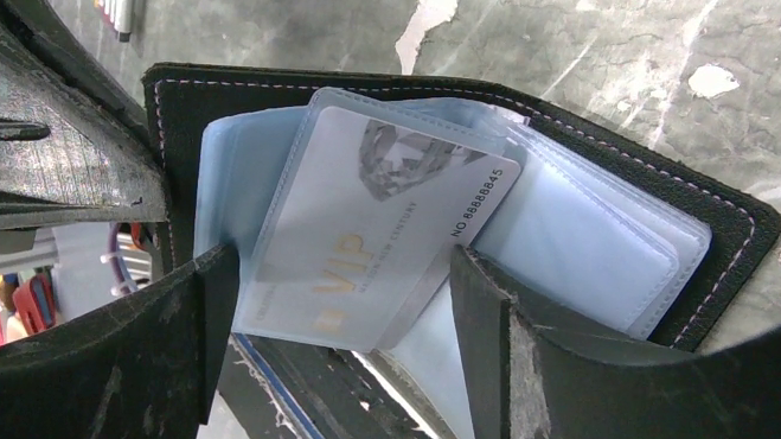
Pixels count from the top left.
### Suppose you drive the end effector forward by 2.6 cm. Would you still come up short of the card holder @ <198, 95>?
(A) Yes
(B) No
B

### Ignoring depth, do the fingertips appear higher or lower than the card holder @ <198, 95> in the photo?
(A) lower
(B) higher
A

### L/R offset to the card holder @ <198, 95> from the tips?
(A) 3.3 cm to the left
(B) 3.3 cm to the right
A

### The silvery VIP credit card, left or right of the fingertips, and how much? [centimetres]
1.2 cm to the right

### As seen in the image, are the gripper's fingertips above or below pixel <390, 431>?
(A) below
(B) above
B

